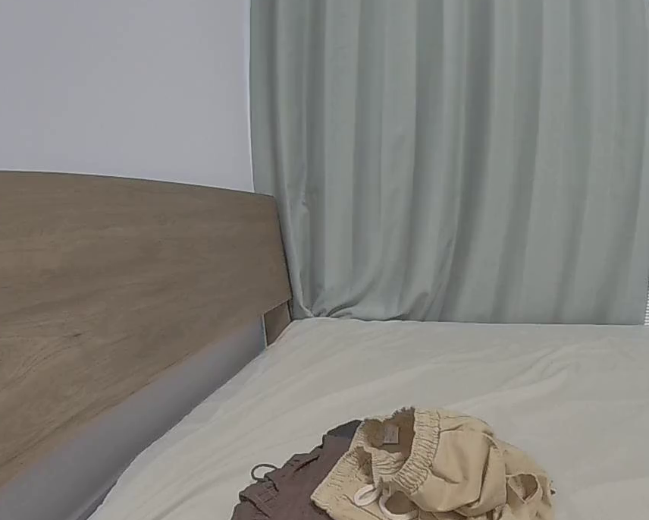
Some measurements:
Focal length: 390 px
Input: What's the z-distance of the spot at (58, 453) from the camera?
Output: 21.2 in
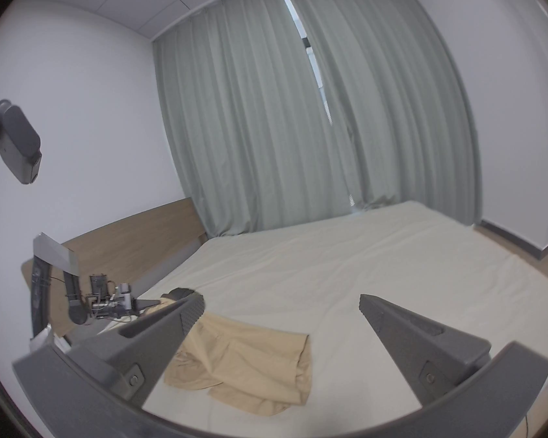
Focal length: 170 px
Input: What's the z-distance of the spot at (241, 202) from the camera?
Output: 59.1 in
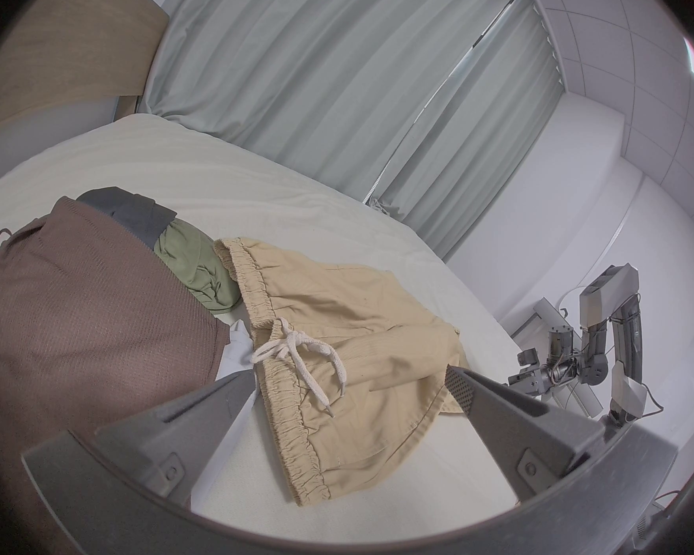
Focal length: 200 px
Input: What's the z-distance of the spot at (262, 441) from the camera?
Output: 5.7 in
